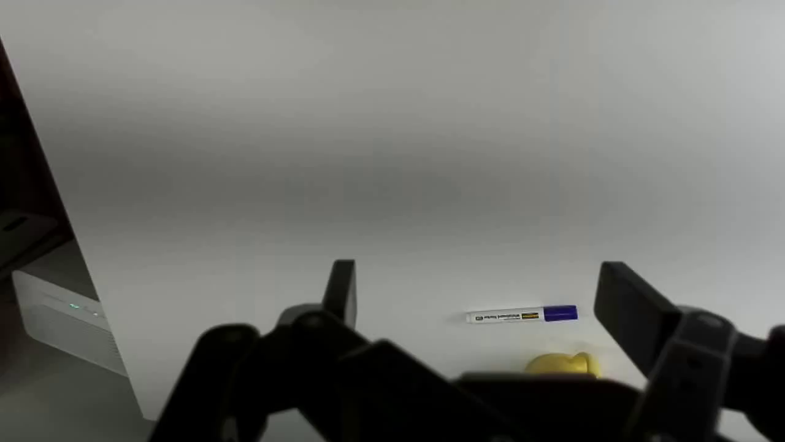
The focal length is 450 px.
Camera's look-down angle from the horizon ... 60 deg
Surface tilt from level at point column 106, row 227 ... 0 deg
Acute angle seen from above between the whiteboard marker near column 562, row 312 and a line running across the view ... 14 deg
